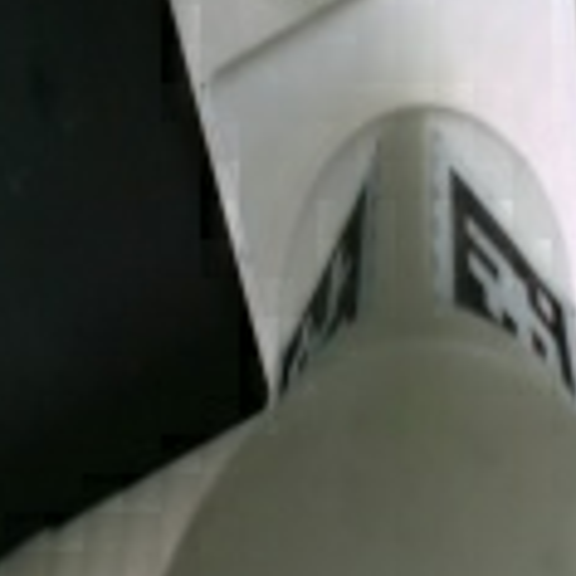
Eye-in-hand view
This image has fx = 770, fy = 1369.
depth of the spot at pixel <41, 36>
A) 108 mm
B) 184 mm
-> B
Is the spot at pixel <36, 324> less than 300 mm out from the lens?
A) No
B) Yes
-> B
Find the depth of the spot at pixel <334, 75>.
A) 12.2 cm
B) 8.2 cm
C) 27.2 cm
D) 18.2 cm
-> A
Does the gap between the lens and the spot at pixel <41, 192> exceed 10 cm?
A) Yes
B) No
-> A
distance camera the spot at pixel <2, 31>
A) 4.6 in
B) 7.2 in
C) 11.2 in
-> B
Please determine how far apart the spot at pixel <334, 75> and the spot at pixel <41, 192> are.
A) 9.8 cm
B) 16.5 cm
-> A
